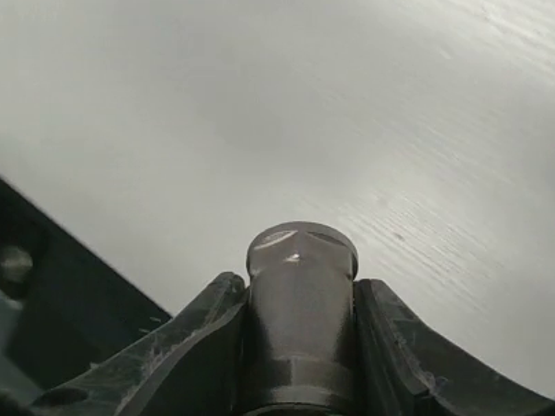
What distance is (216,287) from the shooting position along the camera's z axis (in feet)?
0.41

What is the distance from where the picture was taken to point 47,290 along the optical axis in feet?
1.61

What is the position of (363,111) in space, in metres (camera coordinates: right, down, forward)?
(0.053, -0.058, 0.358)

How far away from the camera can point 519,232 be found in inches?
12.75

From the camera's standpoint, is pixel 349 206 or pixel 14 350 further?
pixel 14 350

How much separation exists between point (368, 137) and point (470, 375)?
28.8 centimetres

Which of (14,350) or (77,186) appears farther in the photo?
(14,350)

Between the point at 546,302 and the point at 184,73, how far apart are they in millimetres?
274

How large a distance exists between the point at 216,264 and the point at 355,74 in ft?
0.53

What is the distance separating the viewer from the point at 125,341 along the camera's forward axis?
46.0cm

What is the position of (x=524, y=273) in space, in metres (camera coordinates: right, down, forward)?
(0.140, 0.037, 0.327)

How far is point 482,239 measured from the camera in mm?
334

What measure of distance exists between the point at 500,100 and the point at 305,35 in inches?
4.96

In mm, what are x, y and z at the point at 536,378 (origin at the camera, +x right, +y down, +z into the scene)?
(150, 98, 332)

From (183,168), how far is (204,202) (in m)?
0.03

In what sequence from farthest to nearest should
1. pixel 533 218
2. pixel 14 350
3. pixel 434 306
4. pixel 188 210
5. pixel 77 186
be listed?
pixel 14 350 → pixel 77 186 → pixel 188 210 → pixel 434 306 → pixel 533 218

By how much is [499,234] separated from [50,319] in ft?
1.18

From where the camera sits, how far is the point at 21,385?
20.40 inches

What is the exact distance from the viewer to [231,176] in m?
0.41

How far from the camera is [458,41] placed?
328mm

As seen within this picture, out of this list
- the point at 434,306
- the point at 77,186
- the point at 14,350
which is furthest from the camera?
the point at 14,350

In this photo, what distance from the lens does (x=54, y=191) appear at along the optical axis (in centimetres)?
47.9

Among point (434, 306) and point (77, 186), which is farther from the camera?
point (77, 186)
